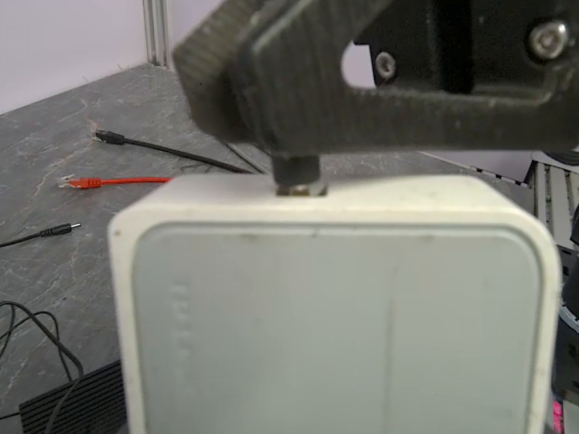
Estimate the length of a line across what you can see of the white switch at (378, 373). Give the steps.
Physical size ≈ 6.9 cm
Opposite edges: (122, 373), (550, 373)
Size in pixels = 550 - 122 = 428 px
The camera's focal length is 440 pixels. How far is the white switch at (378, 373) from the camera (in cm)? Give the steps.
Distance = focal length × physical size / size in pixels = 440 × 6.9 / 428 = 7.1 cm
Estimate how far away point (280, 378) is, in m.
0.070
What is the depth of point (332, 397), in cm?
7.0
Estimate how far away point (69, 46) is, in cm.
70.8
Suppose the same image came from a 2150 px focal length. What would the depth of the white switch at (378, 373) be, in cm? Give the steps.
Distance = focal length × physical size / size in pixels = 2150 × 6.9 / 428 = 34.7 cm
